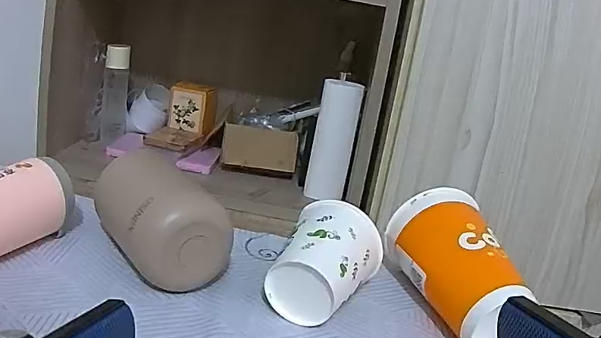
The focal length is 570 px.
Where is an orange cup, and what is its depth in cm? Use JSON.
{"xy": [440, 237], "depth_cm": 41.8}
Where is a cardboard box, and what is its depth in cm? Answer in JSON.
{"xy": [251, 148], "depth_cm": 87.3}
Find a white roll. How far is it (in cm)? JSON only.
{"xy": [343, 97], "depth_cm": 79.4}
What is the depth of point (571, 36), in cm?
62.6
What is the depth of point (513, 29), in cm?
63.0
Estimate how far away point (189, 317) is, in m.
0.362
